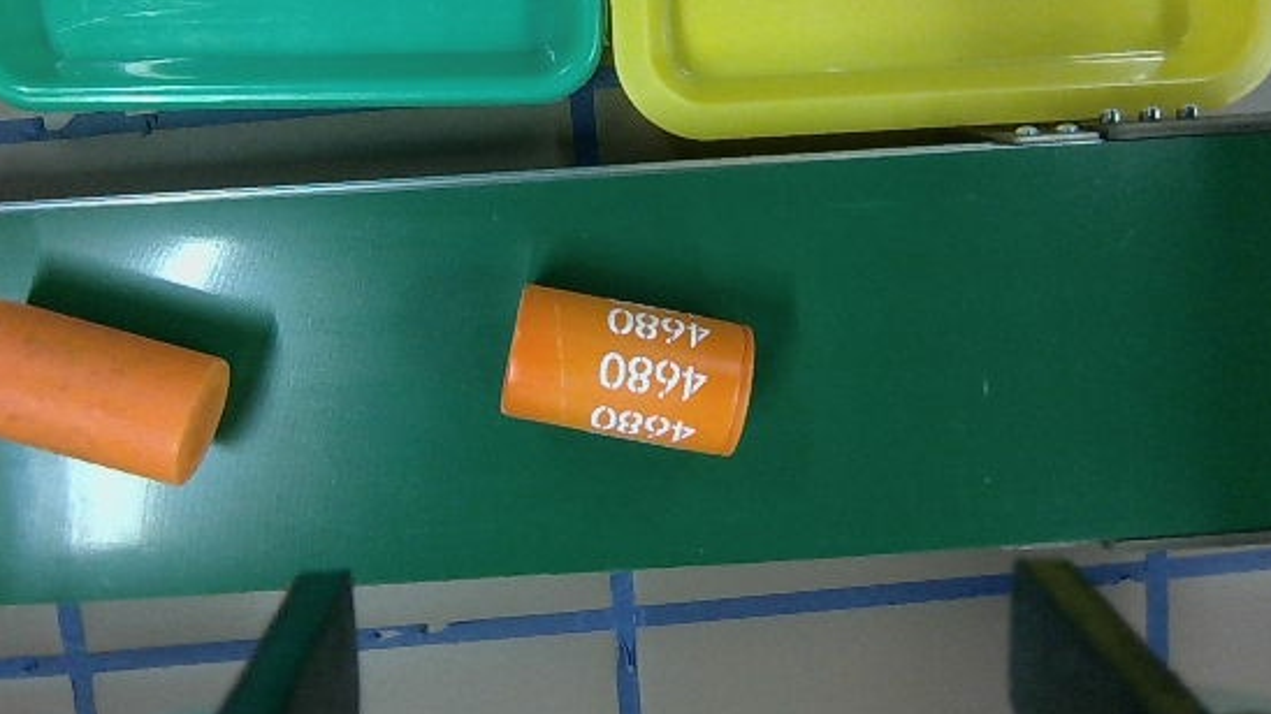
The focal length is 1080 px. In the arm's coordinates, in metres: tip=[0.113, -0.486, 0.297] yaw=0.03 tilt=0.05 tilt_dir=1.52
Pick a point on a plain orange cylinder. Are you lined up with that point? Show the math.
Plain orange cylinder: at (38, 376)
Going straight down, the gripper lands at: (631, 333)
Offset right in the image ≈ -0.205 m
Offset up in the image ≈ -0.012 m
Image right, in the arm's axes = (cos(yaw), sin(yaw)) = (cos(0.03), sin(0.03)) = (1.000, 0.030)
Image up, in the arm's axes = (-sin(yaw), cos(yaw)) = (-0.030, 1.000)
Move = offset right × image right + offset up × image up = -0.205 × (1.000, 0.030) + (-0.012) × (-0.030, 1.000) = (-0.205, -0.018) m
New position = tip + move = (0.113, -0.486) + (-0.205, -0.018) = (-0.092, -0.504) m
Length of the move = √((-0.205)² + (-0.018)²) = 0.206 m
Lined up (within 0.02 m)? 0.206 ≥ 0.02, so no
